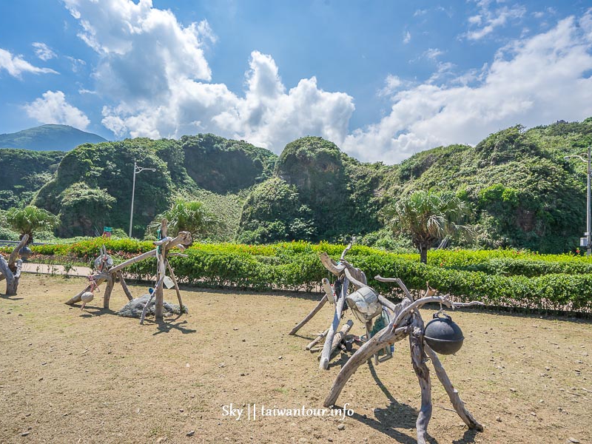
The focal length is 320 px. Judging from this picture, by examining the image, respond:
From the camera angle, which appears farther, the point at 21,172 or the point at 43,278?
the point at 21,172

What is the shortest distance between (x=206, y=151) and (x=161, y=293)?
2919 inches

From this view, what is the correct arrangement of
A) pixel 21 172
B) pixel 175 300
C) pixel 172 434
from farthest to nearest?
pixel 21 172 → pixel 175 300 → pixel 172 434

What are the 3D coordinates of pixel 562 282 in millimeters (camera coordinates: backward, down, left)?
(-8477, 1565, -6905)

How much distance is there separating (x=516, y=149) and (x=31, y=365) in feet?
122

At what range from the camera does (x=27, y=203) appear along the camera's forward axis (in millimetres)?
54544

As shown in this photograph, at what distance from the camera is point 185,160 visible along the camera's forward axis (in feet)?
241

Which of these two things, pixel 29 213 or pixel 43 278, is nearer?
pixel 43 278

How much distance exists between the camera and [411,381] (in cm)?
461

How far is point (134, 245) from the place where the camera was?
14.8 m

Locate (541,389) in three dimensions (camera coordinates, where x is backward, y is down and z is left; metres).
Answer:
(-4.47, 2.29, -3.35)

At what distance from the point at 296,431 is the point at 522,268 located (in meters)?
12.8

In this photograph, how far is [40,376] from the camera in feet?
13.9

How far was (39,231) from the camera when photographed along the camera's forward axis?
76.3 feet

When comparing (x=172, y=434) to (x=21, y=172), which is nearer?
(x=172, y=434)

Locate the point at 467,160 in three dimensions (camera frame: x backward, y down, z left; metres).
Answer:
(-34.40, -6.48, -18.12)

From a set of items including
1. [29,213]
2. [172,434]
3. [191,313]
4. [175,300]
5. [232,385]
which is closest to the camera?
[172,434]

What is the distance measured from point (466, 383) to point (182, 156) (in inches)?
2913

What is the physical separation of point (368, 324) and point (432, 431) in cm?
151

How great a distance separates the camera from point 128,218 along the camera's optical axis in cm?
5073

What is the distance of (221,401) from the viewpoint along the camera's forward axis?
12.5 ft

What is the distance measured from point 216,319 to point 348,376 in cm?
469

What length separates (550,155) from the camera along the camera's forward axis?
3012cm
